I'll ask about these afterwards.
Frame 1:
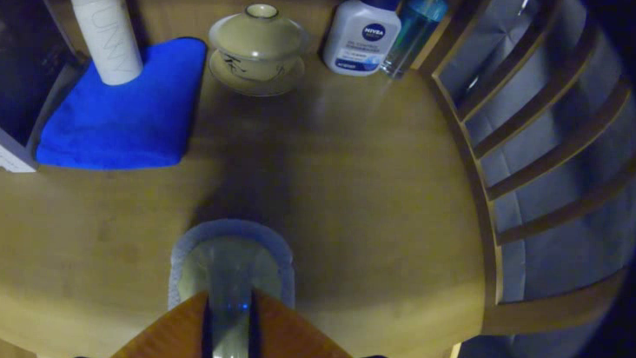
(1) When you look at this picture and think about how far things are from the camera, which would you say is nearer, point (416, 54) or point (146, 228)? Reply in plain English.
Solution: Looks like point (146, 228).
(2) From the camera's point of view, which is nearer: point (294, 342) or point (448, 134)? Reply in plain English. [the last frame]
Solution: The closer one is point (294, 342).
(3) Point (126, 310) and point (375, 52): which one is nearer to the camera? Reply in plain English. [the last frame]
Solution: Point (126, 310), by the look of it.
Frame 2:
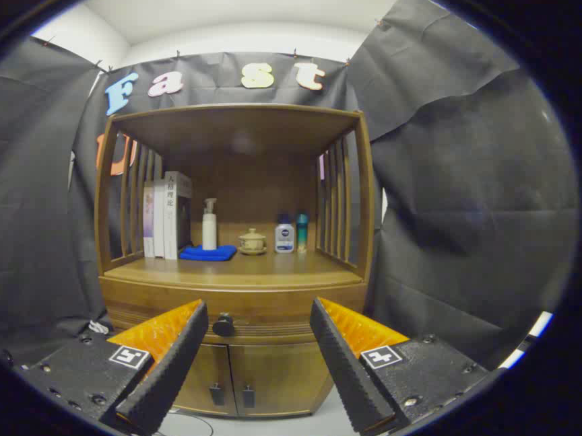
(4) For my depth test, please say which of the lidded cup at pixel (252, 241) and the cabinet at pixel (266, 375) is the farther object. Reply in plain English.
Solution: Looks like the lidded cup.
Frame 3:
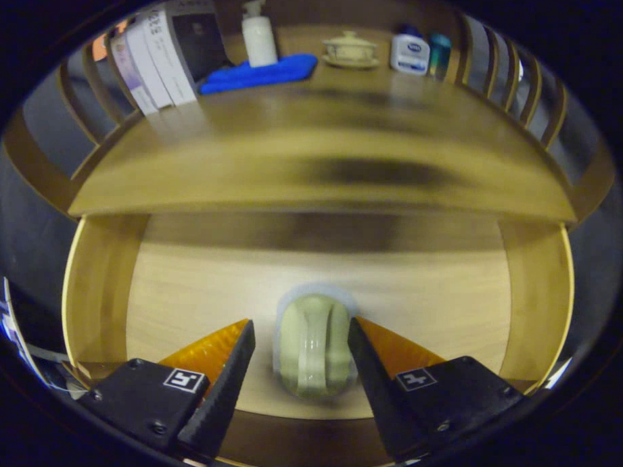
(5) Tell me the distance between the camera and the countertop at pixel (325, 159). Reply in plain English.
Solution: It's 11.7 centimetres away.
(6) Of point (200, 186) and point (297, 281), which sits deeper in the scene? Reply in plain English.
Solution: Probably point (297, 281).
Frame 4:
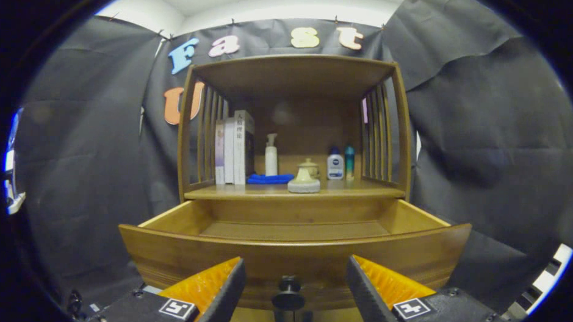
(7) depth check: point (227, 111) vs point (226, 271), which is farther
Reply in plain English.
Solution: Point (227, 111) is more distant.
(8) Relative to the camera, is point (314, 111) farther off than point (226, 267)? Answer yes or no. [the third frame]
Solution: no
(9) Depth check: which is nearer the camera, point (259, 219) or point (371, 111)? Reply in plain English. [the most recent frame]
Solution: It's point (259, 219).
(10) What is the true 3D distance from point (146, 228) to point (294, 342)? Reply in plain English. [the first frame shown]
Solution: Estimated: 13.8 centimetres.
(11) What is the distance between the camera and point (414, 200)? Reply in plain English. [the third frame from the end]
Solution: Maybe 81.7 centimetres.
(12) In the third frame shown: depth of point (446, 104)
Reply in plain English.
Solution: Approximately 17.0 centimetres.
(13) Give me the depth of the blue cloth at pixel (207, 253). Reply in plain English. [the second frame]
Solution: Somewhere near 53.8 centimetres.
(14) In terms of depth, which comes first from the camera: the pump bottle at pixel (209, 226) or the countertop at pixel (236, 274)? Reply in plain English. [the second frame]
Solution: Should be the countertop.
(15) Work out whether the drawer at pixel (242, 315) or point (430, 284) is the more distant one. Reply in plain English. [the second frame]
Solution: The more distant is point (430, 284).
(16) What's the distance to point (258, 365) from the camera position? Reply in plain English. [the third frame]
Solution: Its depth is about 16.7 centimetres.
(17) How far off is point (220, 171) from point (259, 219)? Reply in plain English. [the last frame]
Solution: They're about 22.8 centimetres apart.
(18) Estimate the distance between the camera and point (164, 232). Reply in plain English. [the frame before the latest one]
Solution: Roughly 24.3 centimetres.
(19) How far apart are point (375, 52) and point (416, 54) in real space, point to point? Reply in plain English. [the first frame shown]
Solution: About 6.0 centimetres.
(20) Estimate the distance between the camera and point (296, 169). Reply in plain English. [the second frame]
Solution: It's roughly 72.8 centimetres from the lens.
